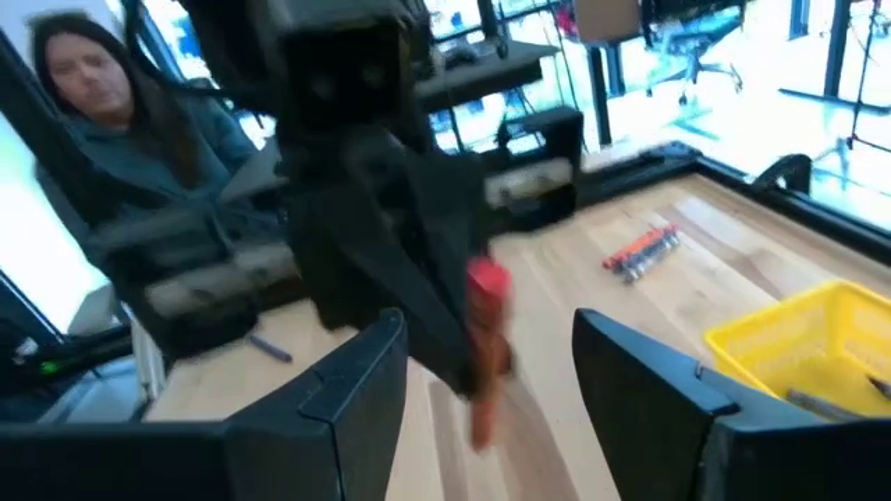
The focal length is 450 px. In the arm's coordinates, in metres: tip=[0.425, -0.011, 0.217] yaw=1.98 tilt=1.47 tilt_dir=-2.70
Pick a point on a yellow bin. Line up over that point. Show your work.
Yellow bin: pixel (809, 345)
Where the gripper would land: (498, 327)
Offset right in the picture ≈ 0.194 m
Offset up in the picture ≈ 0.166 m (measured parallel to the ground, though from here the point appears below the landing spot)
Picture right, in the arm's axes = (cos(yaw), sin(yaw)) = (cos(1.98), sin(1.98)) = (-0.398, 0.917)
Picture up, in the arm's axes = (-sin(yaw), cos(yaw)) = (-0.917, -0.398)
Move = offset right · picture right + offset up · picture up = 0.194 · (-0.398, 0.917) + 0.166 · (-0.917, -0.398) = (-0.229, 0.112) m
Target = tip + move = (0.425, -0.011) + (-0.229, 0.112) = (0.196, 0.101) m
Length of the move = √((-0.229)² + 0.112²) = 0.255 m
Lined up already (within 0.02 m)? 0.255 ≥ 0.02, so no
